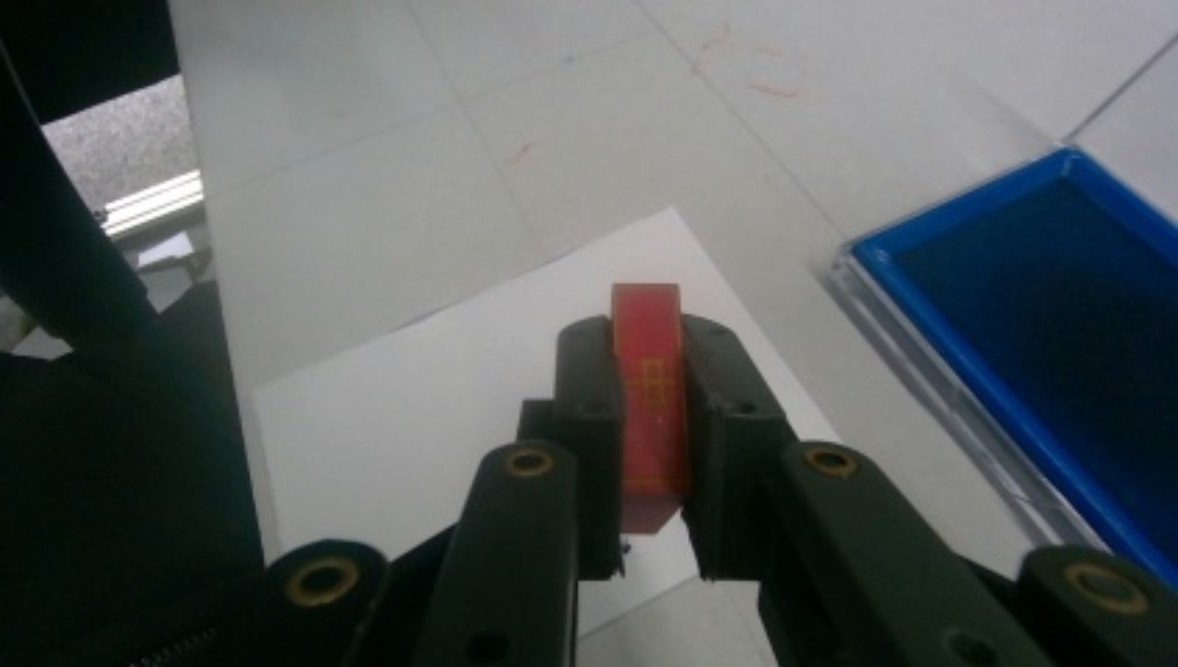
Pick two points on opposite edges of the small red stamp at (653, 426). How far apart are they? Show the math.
Actual size ~ 4.0 cm
Endpoints: (645, 285), (659, 530)
Size in the image = sqrt((659 - 645)**2 + (530 - 285)**2) = 245 px
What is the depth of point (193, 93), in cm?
26.2
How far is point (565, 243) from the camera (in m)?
0.21
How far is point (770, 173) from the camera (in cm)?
21.5
